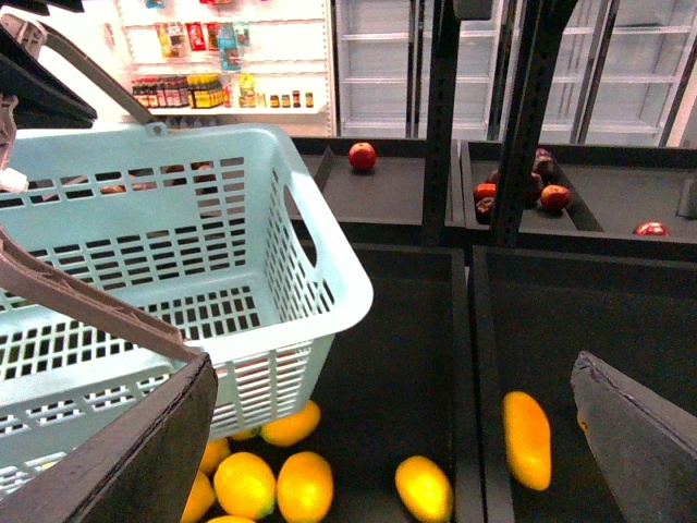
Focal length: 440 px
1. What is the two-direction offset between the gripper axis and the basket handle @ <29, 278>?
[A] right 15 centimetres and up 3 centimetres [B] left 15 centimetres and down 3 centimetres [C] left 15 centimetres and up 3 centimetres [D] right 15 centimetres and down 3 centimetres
[B] left 15 centimetres and down 3 centimetres
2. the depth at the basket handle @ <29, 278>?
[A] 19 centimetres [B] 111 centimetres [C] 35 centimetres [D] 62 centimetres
[A] 19 centimetres
